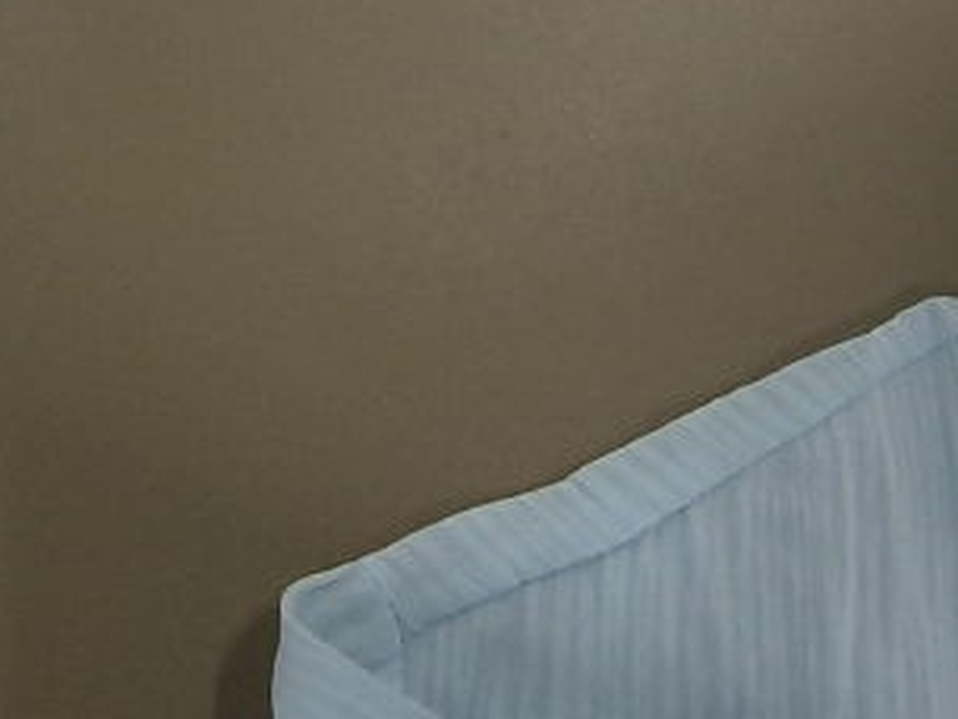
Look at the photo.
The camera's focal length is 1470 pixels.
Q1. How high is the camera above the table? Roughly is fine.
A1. about 26 cm

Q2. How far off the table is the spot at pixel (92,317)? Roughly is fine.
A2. about 0 cm

